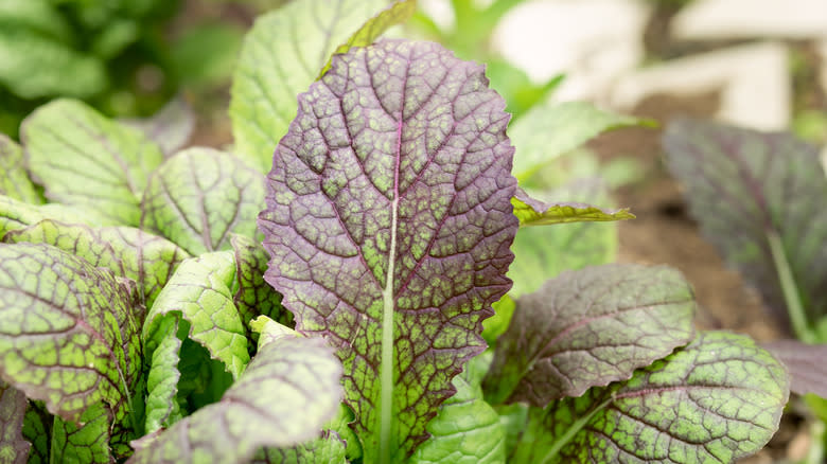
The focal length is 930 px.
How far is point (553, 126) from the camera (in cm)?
48.3
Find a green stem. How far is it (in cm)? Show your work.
Location: (790, 289)
Edges: (770, 230), (807, 342)
Span in the image = √((807 - 770)² + (342 - 230)²) = 118 px
Actual span ≈ 7.0 cm
Depth = focal length × actual span / span in the image = 930 × 7.0 / 118 = 55.2 cm
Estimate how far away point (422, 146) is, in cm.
38.1
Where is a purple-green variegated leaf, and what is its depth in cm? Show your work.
Location: (590, 333)
Edges: (484, 381), (689, 288)
Span in the image = √((689 - 484)² + (381 - 288)²) = 225 px
Actual span ≈ 10.4 cm
Depth = focal length × actual span / span in the image = 930 × 10.4 / 225 = 43.0 cm
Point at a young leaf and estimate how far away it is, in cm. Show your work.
Location: (392, 229)
Edges: (386, 461), (399, 41)
Span in the image = √((399 - 386)² + (461 - 41)²) = 420 px
Actual span ≈ 17.4 cm
Depth = focal length × actual span / span in the image = 930 × 17.4 / 420 = 38.5 cm
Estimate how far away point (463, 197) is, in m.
0.38
